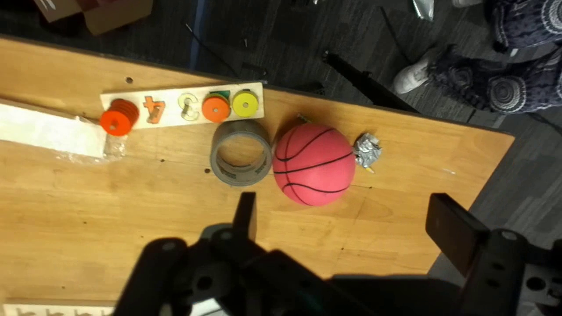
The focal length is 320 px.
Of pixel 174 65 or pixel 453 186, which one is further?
pixel 174 65

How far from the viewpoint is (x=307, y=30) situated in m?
1.284

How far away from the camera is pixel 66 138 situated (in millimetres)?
437

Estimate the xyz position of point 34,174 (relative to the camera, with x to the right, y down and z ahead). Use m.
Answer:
(-0.368, 0.021, 0.479)

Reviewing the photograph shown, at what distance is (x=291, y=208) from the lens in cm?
58.1

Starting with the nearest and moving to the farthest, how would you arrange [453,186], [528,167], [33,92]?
[33,92] < [453,186] < [528,167]

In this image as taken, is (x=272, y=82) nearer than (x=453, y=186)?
No

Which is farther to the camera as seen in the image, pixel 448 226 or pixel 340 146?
pixel 340 146

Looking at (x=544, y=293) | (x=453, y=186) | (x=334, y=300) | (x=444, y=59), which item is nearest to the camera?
(x=334, y=300)

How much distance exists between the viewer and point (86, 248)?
56.2 cm

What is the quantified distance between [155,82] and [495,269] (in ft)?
1.435

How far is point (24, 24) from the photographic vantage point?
1.150 metres

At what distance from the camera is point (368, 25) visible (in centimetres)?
130.2

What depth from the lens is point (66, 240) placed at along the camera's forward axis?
547 mm

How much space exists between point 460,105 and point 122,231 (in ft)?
5.153

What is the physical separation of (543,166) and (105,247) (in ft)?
7.124

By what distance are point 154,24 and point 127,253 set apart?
940 millimetres

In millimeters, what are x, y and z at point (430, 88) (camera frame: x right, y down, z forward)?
(691, -334, 1505)

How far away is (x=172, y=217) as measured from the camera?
1.816 feet

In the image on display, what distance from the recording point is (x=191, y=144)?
0.489m

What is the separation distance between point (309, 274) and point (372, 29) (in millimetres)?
1395

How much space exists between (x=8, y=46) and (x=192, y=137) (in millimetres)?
242

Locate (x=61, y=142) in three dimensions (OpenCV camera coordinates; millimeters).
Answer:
(-301, -23, 439)
